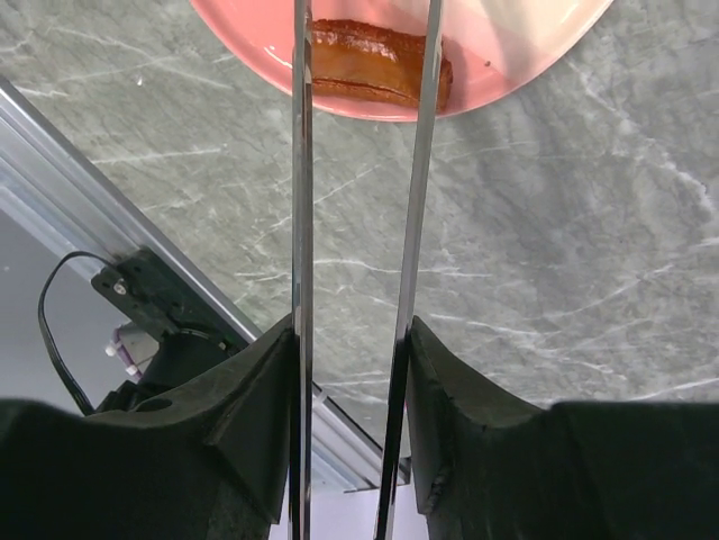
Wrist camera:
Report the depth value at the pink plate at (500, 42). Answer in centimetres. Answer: roughly 20 centimetres
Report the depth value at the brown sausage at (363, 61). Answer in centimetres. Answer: roughly 20 centimetres
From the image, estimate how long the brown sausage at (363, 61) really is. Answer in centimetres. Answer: roughly 5 centimetres
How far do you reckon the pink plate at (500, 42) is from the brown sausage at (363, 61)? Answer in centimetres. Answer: roughly 6 centimetres
